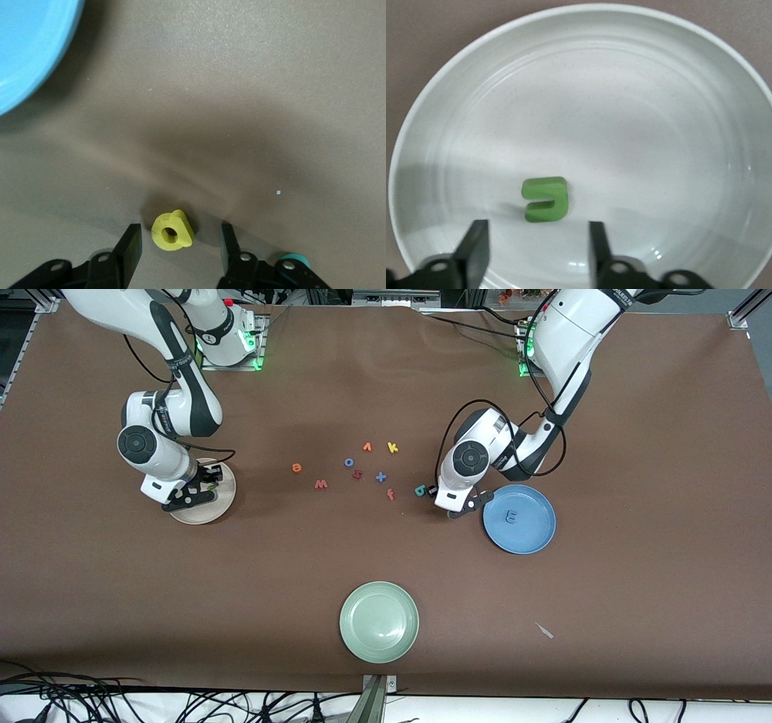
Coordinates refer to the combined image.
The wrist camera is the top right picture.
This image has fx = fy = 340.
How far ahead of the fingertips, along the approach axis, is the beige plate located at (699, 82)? Approximately 0.005 meters.
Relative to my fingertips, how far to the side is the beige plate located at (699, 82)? Just about 0.077 meters to the right.
